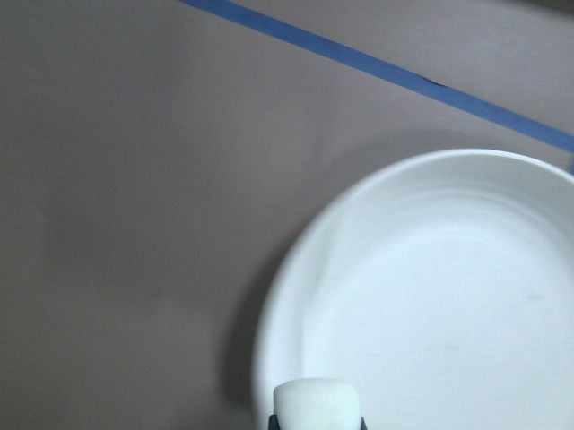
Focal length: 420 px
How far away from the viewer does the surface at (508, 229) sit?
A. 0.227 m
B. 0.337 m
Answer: A. 0.227 m
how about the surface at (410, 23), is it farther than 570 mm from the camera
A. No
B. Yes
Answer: A. No
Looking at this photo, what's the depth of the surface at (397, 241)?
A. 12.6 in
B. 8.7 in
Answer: B. 8.7 in
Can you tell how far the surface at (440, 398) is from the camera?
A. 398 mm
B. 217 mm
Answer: B. 217 mm
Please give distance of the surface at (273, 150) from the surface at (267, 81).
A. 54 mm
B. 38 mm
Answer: B. 38 mm
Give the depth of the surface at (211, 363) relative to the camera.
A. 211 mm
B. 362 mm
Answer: A. 211 mm
